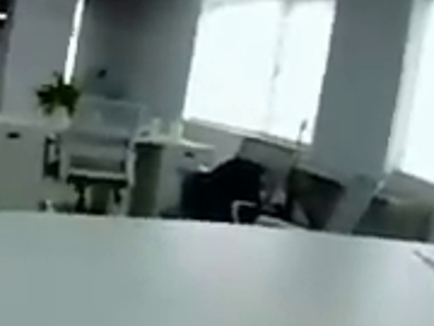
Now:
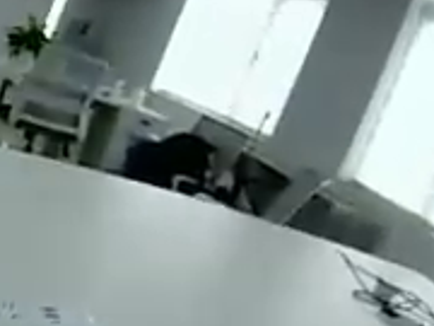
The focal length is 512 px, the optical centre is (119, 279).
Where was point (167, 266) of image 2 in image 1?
[291, 303]
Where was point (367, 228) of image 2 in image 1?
[423, 217]
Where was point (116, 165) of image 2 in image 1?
[175, 202]
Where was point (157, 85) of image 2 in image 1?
[188, 114]
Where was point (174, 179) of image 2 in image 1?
[234, 206]
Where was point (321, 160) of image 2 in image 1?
[367, 160]
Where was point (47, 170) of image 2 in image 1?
[149, 231]
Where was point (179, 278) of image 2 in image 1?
[305, 312]
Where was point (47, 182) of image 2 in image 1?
[157, 244]
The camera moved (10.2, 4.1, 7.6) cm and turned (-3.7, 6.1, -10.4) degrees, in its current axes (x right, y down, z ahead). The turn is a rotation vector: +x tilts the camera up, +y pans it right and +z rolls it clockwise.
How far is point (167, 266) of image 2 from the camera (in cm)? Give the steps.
In image 1: (291, 303)
Lens distortion: too large to triangulate
Depth ≈ 64.6 cm
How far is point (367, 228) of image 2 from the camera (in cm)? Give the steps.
In image 1: (423, 217)
Lens distortion: too large to triangulate
Depth ≈ 229.8 cm
